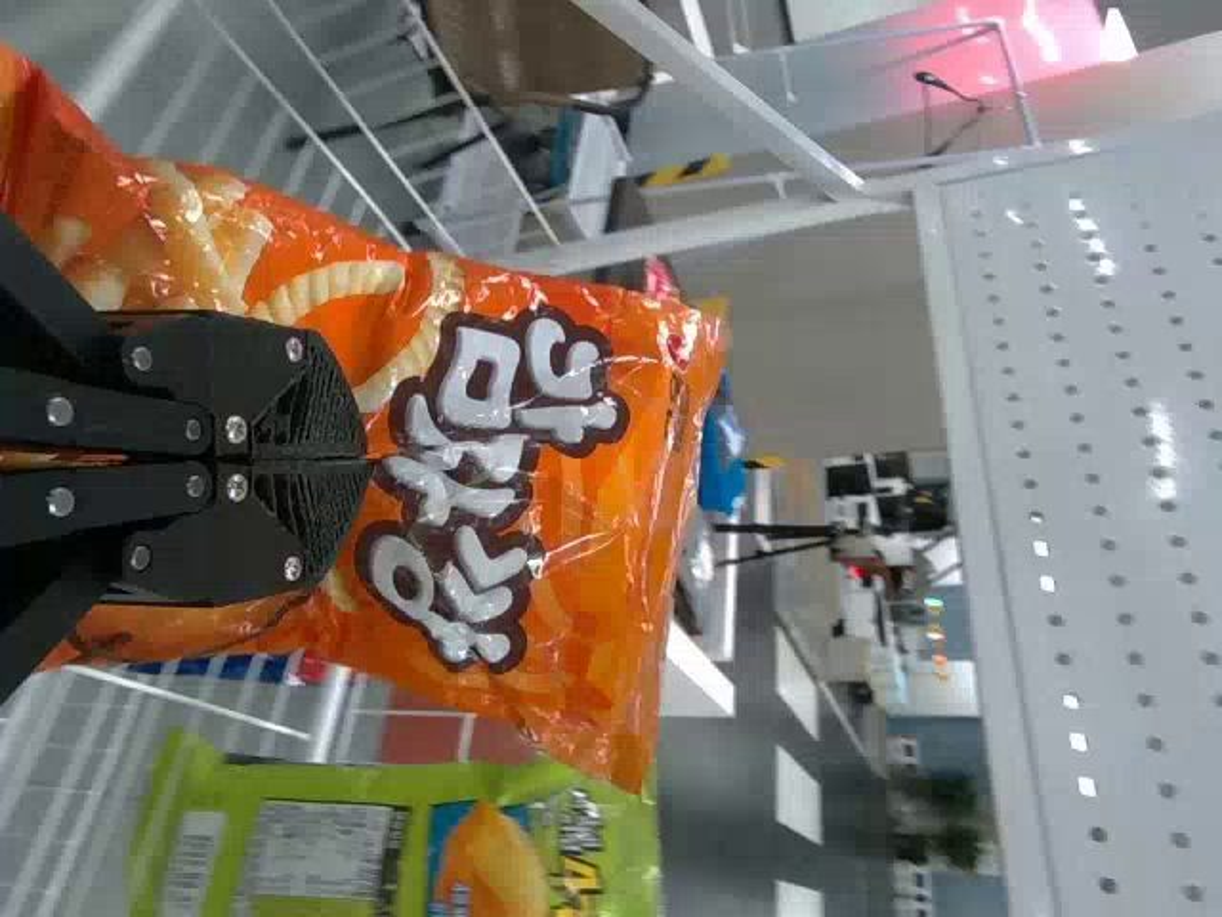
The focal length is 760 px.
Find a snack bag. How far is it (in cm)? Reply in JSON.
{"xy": [252, 839], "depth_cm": 30.9}
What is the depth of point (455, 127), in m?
2.333
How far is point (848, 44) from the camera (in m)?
2.166
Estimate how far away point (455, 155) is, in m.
2.223
